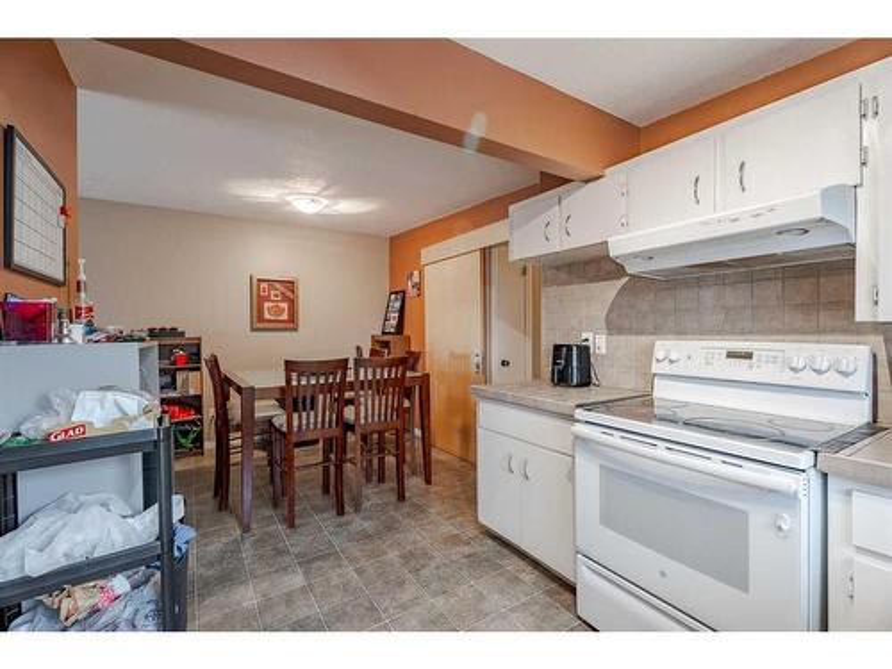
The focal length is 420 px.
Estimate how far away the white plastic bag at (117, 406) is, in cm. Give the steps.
Edges: (72, 409), (153, 408)
True size ≈ 20.6 cm
Size in the image = √((153 - 72)² + (409 - 408)²) = 81 px
Depth = focal length · true size / size in the image = 420 · 20.6 / 81 = 106.8 cm
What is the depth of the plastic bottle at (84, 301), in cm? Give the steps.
Edges: (77, 259), (90, 335)
True size ≈ 27.1 cm
Size in the image = √((90 - 77)² + (335 - 259)²) = 77 px
Depth = focal length · true size / size in the image = 420 · 27.1 / 77 = 147.8 cm
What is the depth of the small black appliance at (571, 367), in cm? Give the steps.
Edges: (571, 343), (571, 387)
True size ≈ 24.3 cm
Size in the image = 387 - 343 = 44 px
Depth = focal length · true size / size in the image = 420 · 24.3 / 44 = 232.0 cm
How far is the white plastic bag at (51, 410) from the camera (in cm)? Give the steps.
Edges: (75, 390), (33, 439)
True size ≈ 16.0 cm
Size in the image = √((75 - 33)² + (439 - 390)²) = 65 px
Depth = focal length · true size / size in the image = 420 · 16.0 / 65 = 103.4 cm
